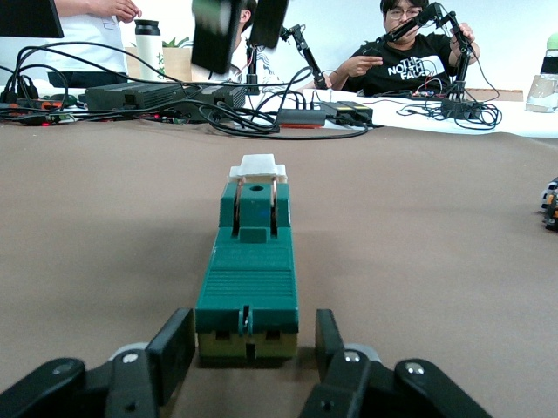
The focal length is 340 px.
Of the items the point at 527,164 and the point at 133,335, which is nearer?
the point at 133,335

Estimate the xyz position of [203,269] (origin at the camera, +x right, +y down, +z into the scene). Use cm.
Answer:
(-4.9, 3.6, 21.4)

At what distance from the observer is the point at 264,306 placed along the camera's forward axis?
0.14 meters

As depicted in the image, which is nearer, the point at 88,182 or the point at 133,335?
the point at 133,335

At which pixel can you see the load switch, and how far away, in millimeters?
[248, 271], 162 millimeters

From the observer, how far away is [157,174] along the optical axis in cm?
37.5

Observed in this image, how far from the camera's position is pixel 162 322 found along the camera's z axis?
0.560 feet

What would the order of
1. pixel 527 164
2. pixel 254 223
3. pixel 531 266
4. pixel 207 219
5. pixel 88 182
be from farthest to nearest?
1. pixel 527 164
2. pixel 88 182
3. pixel 207 219
4. pixel 531 266
5. pixel 254 223

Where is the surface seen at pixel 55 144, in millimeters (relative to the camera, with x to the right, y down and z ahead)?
(-324, -97, 479)

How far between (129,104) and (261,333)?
66.9cm

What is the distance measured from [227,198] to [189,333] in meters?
0.08

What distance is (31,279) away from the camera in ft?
0.65

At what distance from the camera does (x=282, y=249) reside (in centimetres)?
17.8

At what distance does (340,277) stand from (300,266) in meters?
0.03

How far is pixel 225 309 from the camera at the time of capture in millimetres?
139

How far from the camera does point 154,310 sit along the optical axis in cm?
17.9

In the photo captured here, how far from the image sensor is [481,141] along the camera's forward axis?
58.0cm

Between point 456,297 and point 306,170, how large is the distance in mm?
246
